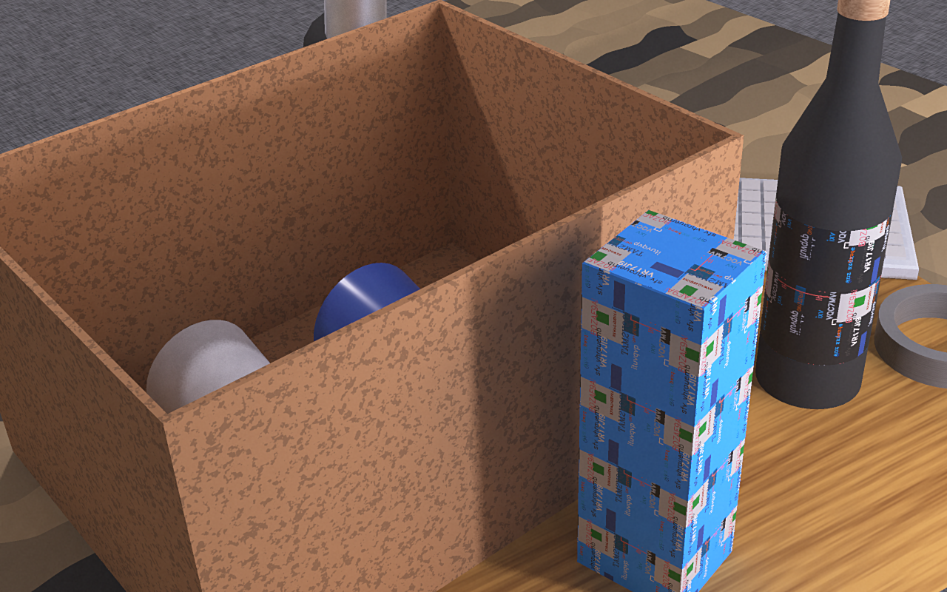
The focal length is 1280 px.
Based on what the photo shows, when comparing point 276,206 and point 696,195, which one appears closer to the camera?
point 696,195

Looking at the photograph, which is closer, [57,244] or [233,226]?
[57,244]

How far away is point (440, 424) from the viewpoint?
2.341 ft

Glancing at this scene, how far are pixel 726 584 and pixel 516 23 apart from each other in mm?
862

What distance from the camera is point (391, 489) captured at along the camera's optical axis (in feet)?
2.330

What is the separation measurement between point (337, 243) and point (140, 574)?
0.348 m

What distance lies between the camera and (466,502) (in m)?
0.762

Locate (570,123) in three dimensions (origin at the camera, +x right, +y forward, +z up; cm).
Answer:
(6.9, 90.4, 12.2)

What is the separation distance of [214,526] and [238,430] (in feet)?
0.180

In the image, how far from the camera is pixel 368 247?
1.034 m

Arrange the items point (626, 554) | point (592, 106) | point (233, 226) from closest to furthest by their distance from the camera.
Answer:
point (626, 554)
point (592, 106)
point (233, 226)

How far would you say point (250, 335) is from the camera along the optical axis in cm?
99.3

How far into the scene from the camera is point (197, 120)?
87.6 cm

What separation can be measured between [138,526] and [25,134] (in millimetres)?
2463

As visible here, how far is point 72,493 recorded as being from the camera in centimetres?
79.9

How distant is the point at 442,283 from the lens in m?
0.666

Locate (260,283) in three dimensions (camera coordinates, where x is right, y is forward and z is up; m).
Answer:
(-0.163, 0.976, 0.010)

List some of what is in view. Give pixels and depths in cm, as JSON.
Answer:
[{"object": "bottle", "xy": [831, 224], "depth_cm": 81.9}]
